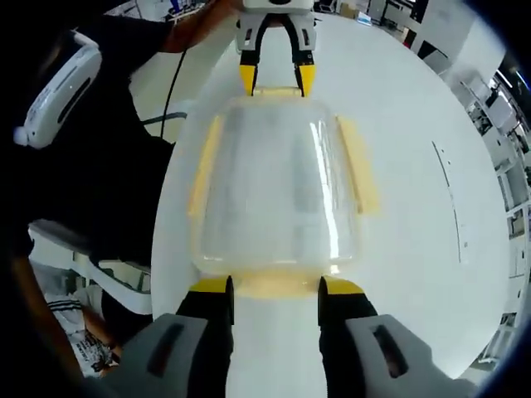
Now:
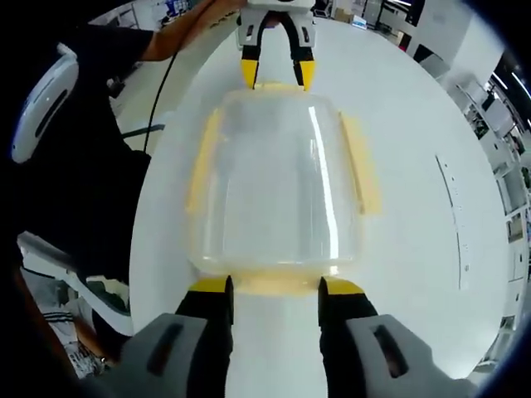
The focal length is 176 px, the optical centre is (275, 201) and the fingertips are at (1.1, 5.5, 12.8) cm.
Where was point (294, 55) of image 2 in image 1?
[294, 59]
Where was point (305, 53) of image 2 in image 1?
[305, 57]
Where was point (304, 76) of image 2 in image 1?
[304, 81]
